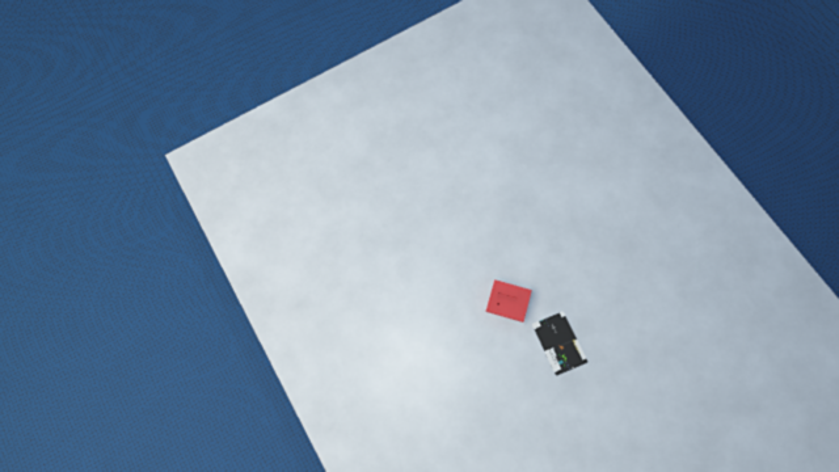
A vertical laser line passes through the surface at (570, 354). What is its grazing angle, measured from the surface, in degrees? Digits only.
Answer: 90
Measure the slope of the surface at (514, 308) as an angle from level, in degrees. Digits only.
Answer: 1
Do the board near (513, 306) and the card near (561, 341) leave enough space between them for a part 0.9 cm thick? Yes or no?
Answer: Yes
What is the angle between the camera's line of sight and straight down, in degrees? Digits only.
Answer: 19
